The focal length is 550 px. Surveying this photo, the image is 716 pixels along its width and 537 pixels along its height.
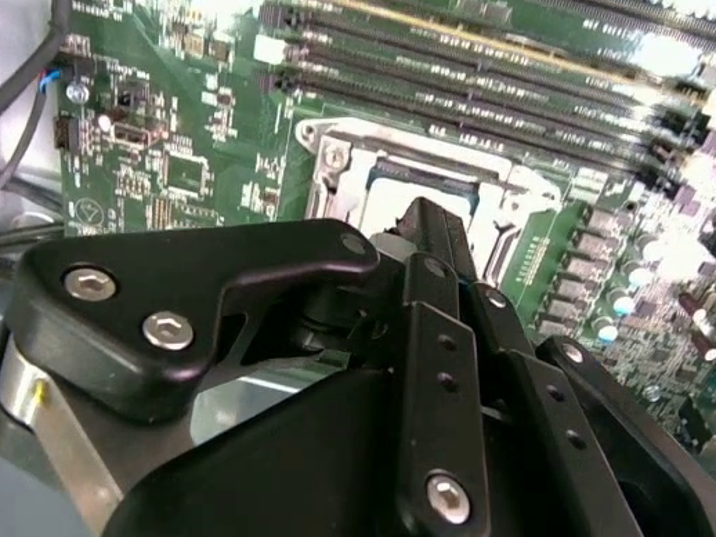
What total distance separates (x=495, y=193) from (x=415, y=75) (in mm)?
53

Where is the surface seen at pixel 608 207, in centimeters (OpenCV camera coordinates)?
(9.7, -2.4, 20.7)

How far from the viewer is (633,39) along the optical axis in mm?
176

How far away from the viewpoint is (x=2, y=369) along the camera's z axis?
0.080 metres

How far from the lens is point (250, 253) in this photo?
0.320 ft

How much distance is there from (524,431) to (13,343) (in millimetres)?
77

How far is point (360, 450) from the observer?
7.6 centimetres

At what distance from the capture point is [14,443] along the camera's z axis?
8.4 centimetres

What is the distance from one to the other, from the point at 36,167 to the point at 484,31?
200 mm

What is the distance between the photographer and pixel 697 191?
18.3cm

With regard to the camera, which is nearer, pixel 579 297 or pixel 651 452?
pixel 651 452

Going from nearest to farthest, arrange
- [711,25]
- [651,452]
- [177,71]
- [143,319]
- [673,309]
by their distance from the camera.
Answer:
1. [143,319]
2. [651,452]
3. [711,25]
4. [177,71]
5. [673,309]

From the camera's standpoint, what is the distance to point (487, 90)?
189mm

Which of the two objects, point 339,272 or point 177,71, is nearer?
point 339,272

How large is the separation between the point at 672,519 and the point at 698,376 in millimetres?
181

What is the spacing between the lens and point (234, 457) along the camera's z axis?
0.219 feet

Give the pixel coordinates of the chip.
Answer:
[411, 189]

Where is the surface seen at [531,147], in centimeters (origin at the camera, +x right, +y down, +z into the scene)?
(6.3, -4.4, 19.6)
